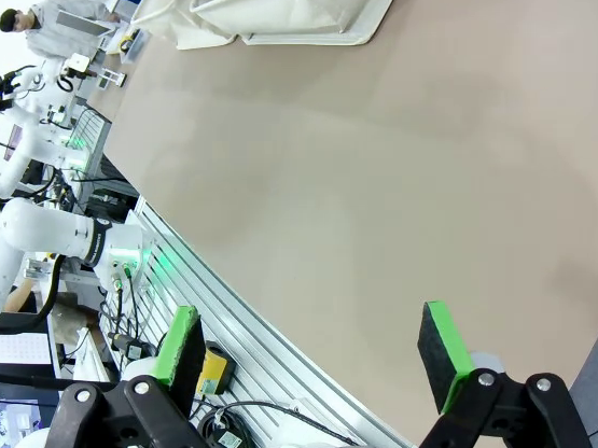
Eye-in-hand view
closest between the spot at pixel [548, 153] and the spot at pixel [379, 406]: spot at pixel [548, 153]
distance the spot at pixel [571, 173] to the spot at pixel [65, 415] (centimeters): 31.4
the spot at pixel [171, 392] observed depth (centimeters): 10.0
viewer distance to the spot at pixel [571, 173] (centimeters): 23.6
estimated depth of the spot at pixel [65, 415] (centimeters): 8.2
